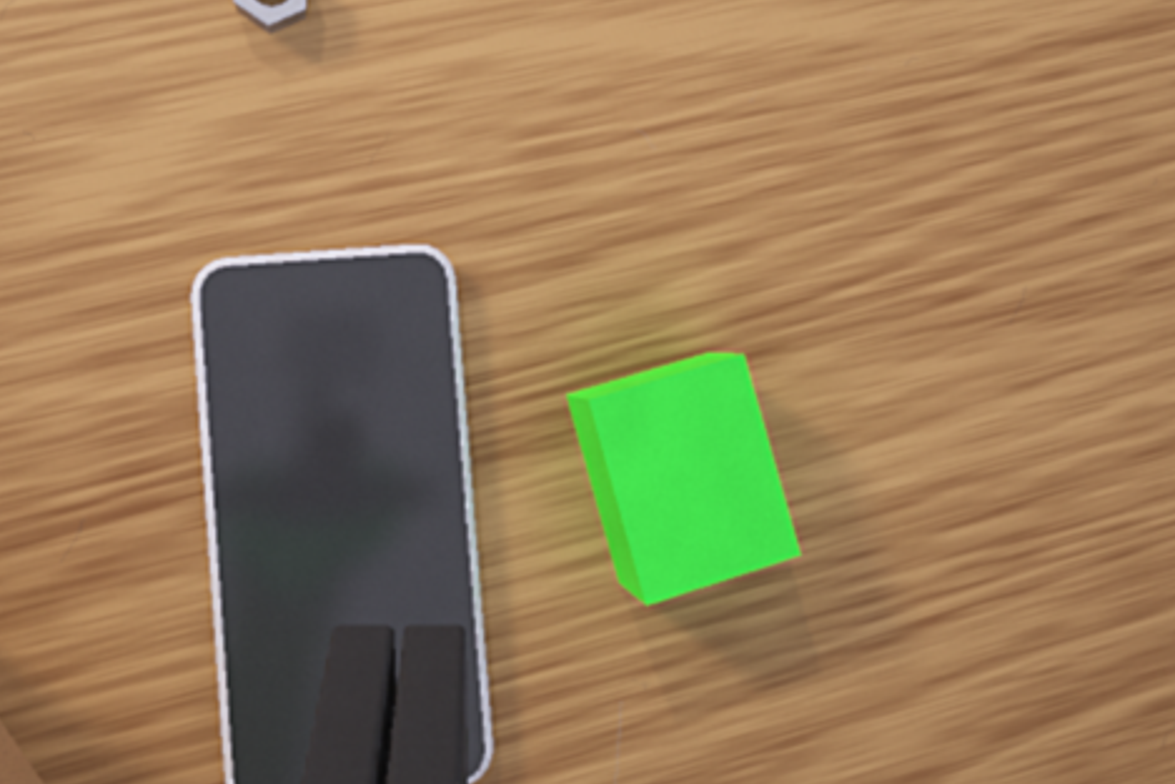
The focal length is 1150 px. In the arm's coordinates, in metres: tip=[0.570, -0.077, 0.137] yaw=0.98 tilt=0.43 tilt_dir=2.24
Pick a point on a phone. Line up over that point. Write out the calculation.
Phone: pixel (329, 487)
Where the gripper would land: (358, 484)
Error right in the image ≈ -0.007 m
Error up in the image ≈ -0.001 m
Image right, in the arm's axes = (cos(yaw), sin(yaw)) = (cos(0.98), sin(0.98)) = (0.557, 0.830)
Image up, in the arm's axes = (-sin(yaw), cos(yaw)) = (-0.830, 0.557)
Move = error right * image right + error up * image up = -0.007 * (0.557, 0.830) + (-0.001) * (-0.830, 0.557) = (-0.003, -0.006) m
Goal = tip + move = (0.570, -0.077) + (-0.003, -0.006) = (0.567, -0.083) m
Length of the move = sqrt((-0.003)^2 + (-0.006)^2) = 0.007 m
Lined up before moving (within 0.02 m)? 0.007 < 0.02, so yes
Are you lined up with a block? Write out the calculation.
Block: pixel (682, 477)
Where the gripper would land: (358, 484)
Error right in the image ≈ 0.085 m
Error up in the image ≈ 0.003 m
Image right, in the arm's axes = (cos(yaw), sin(yaw)) = (cos(0.98), sin(0.98)) = (0.557, 0.830)
Image up, in the arm's axes = (-sin(yaw), cos(yaw)) = (-0.830, 0.557)
Move = error right * image right + error up * image up = 0.085 * (0.557, 0.830) + 0.003 * (-0.830, 0.557) = (0.045, 0.072) m
Goal = tip + move = (0.570, -0.077) + (0.045, 0.072) = (0.615, -0.005) m
Length of the move = sqrt(0.045^2 + 0.072^2) = 0.085 m
Lined up (within 0.02 m)? 0.085 >= 0.02, so no
